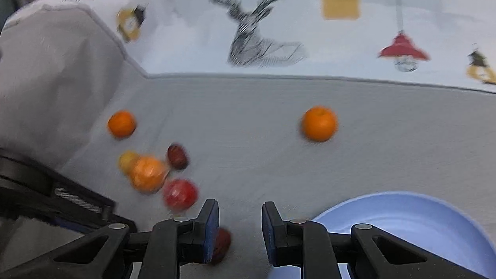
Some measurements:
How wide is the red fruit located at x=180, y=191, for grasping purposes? 3.4 cm.
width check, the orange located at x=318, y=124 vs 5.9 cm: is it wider No.
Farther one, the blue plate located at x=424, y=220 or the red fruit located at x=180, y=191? The red fruit.
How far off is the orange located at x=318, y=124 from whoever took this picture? 30.7 cm.
